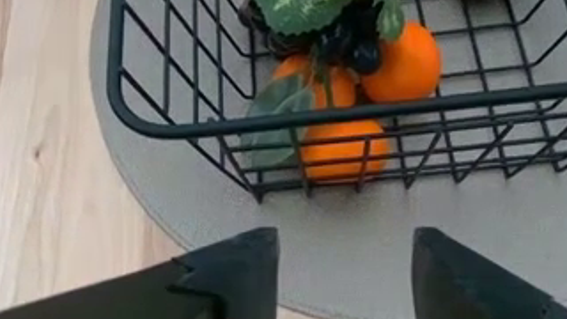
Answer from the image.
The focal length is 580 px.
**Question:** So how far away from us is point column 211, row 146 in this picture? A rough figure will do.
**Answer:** About 29 centimetres

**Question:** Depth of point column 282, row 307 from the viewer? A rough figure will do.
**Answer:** About 26 centimetres

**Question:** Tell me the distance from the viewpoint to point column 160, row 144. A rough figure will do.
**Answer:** About 31 centimetres

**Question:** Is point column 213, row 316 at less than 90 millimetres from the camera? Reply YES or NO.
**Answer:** YES

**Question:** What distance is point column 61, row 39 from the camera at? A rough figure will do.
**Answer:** About 36 centimetres

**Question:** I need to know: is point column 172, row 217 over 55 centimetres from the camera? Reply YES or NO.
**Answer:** NO

